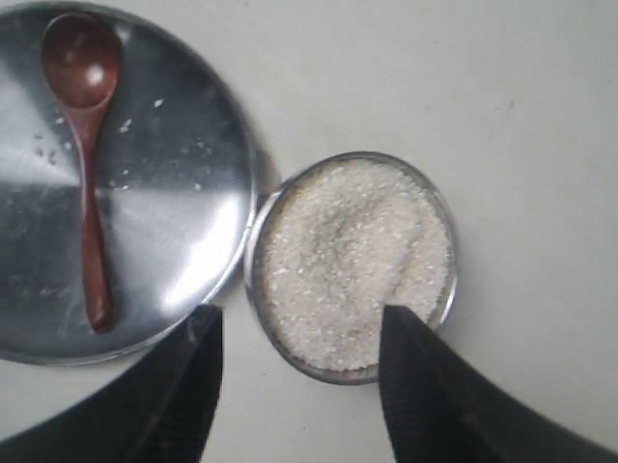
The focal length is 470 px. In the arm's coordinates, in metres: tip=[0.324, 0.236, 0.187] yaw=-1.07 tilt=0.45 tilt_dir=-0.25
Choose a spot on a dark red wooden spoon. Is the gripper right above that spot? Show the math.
Dark red wooden spoon: at (80, 53)
Going straight down, the gripper lands at: (204, 250)
Offset right in the picture ≈ -0.072 m
Offset up in the picture ≈ 0.117 m
Picture right, in the arm's axes = (cos(yaw), sin(yaw)) = (cos(-1.07), sin(-1.07)) = (0.480, -0.877)
Picture up, in the arm's axes = (-sin(yaw), cos(yaw)) = (0.877, 0.480)
Move = offset right * picture right + offset up * picture up = -0.072 * (0.480, -0.877) + 0.117 * (0.877, 0.480) = (0.068, 0.119) m
New position = tip + move = (0.324, 0.236) + (0.068, 0.119) = (0.392, 0.355) m
Length of the move = sqrt(0.068^2 + 0.119^2) = 0.137 m
Lined up (within 0.02 m)? 0.137 >= 0.02, so no
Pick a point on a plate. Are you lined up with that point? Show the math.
Plate: at (177, 158)
Going straight down, the gripper lands at: (204, 250)
Offset right in the picture ≈ -0.017 m
Offset up in the picture ≈ 0.058 m
Picture right, in the arm's axes = (cos(yaw), sin(yaw)) = (cos(-1.07), sin(-1.07)) = (0.480, -0.877)
Picture up, in the arm's axes = (-sin(yaw), cos(yaw)) = (0.877, 0.480)
Move = offset right * picture right + offset up * picture up = -0.017 * (0.480, -0.877) + 0.058 * (0.877, 0.480) = (0.043, 0.043) m
New position = tip + move = (0.324, 0.236) + (0.043, 0.043) = (0.367, 0.279) m
Length of the move = sqrt(0.043^2 + 0.043^2) = 0.061 m
Lined up (within 0.02 m)? 0.061 >= 0.02, so no
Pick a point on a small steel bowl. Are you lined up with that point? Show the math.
Small steel bowl: at (363, 375)
Going straight down, the gripper lands at: (204, 250)
Offset right in the picture ≈ 0.089 m
Offset up in the picture ≈ -0.071 m
Picture right, in the arm's axes = (cos(yaw), sin(yaw)) = (cos(-1.07), sin(-1.07)) = (0.480, -0.877)
Picture up, in the arm's axes = (-sin(yaw), cos(yaw)) = (0.877, 0.480)
Move = offset right * picture right + offset up * picture up = 0.089 * (0.480, -0.877) + (-0.071) * (0.877, 0.480) = (-0.020, -0.112) m
New position = tip + move = (0.324, 0.236) + (-0.020, -0.112) = (0.304, 0.124) m
Length of the move = sqrt((-0.020)^2 + (-0.112)^2) = 0.114 m
Lined up (within 0.02 m)? 0.114 >= 0.02, so no
